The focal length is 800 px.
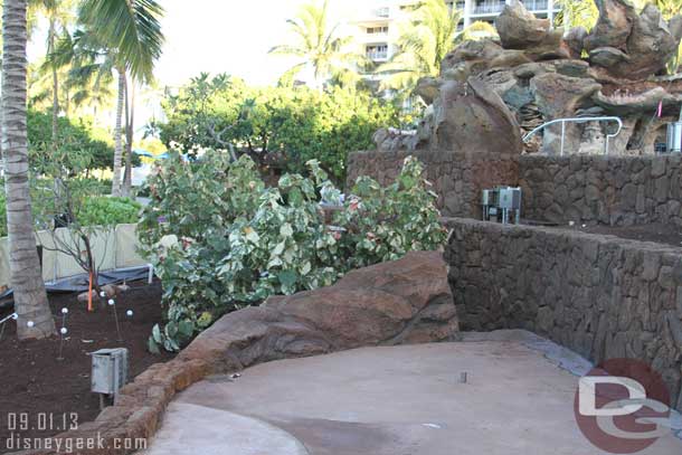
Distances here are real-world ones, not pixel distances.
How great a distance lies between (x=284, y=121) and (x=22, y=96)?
67.8 ft

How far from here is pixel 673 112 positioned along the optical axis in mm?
22125

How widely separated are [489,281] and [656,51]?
15.2 metres

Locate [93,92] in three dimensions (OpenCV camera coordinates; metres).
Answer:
(-18.11, -9.89, 58.31)

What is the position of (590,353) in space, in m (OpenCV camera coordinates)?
(2.28, 1.15, 7.27)

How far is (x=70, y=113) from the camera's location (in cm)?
6569

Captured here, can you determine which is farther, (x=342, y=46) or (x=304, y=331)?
(x=342, y=46)

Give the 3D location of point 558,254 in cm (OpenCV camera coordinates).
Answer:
(229, 28, 841)

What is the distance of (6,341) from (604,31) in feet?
63.5

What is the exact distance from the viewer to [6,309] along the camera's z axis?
1026cm

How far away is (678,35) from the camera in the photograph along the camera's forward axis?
80.4 feet

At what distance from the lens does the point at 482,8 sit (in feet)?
233

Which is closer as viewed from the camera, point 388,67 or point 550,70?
point 550,70

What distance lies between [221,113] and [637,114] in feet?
46.2

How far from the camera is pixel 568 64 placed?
22.9m

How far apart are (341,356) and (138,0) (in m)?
6.14

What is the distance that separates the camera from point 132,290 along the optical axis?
12.0 metres

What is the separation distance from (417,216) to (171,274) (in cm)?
303

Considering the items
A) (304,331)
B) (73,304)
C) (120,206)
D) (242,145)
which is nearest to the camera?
(304,331)

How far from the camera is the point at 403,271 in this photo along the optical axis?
8.51 meters

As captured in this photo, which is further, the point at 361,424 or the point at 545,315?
the point at 545,315

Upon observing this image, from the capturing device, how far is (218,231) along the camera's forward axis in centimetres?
969

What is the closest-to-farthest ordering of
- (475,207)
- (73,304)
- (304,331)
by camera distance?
(304,331) < (73,304) < (475,207)
